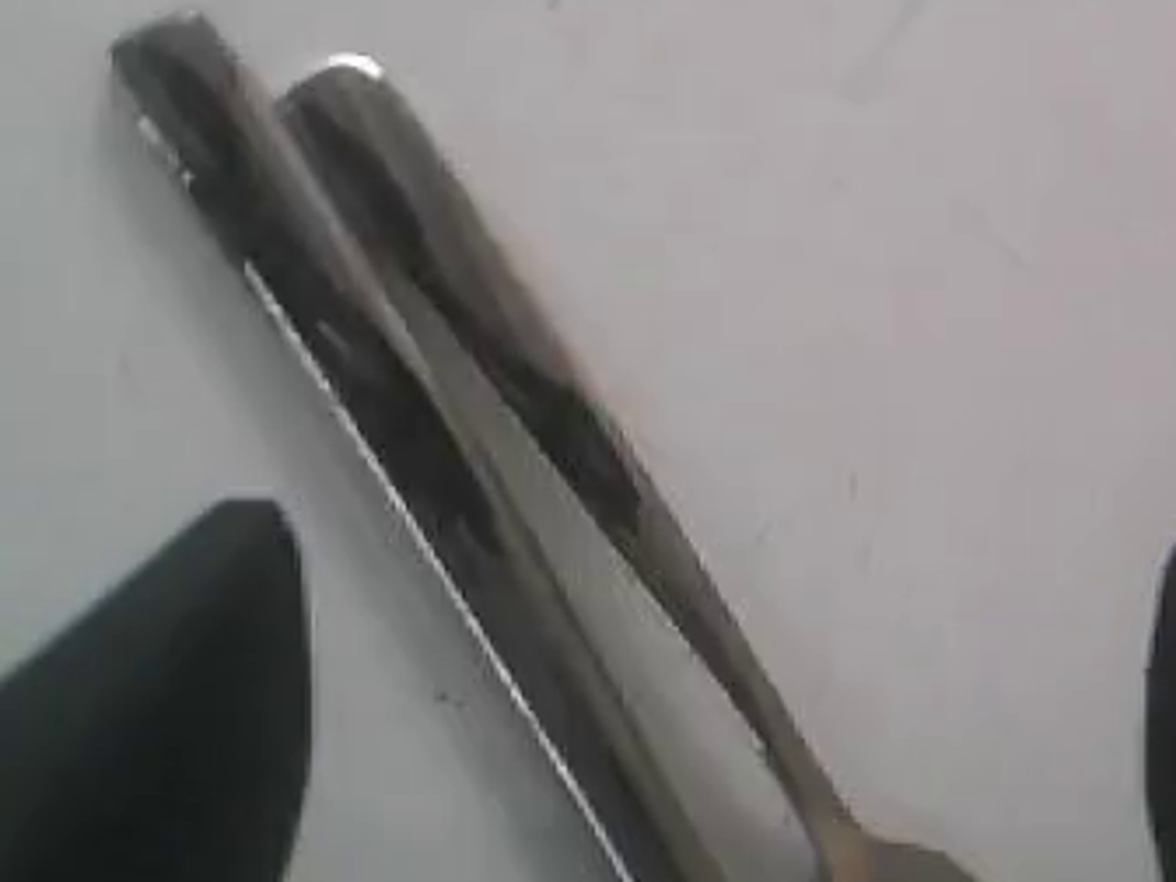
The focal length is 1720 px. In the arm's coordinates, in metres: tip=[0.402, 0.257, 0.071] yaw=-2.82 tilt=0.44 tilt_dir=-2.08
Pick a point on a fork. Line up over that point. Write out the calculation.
Fork: at (705, 624)
Where the gripper would land: (567, 547)
Gap right in the picture ≈ 0.016 m
Gap up in the picture ≈ -0.011 m
Picture right, in the arm's axes = (cos(yaw), sin(yaw)) = (cos(-2.82), sin(-2.82)) = (-0.949, -0.316)
Picture up, in the arm's axes = (-sin(yaw), cos(yaw)) = (0.316, -0.949)
Move = gap right × picture right + gap up × picture up = 0.016 × (-0.949, -0.316) + (-0.011) × (0.316, -0.949) = (-0.019, 0.005) m
Goal = tip + move = (0.402, 0.257) + (-0.019, 0.005) = (0.383, 0.262) m
Length of the move = √((-0.019)² + 0.005²) = 0.01965 m
Lined up before moving (within 0.02 m)? 0.01965 < 0.02, so yes
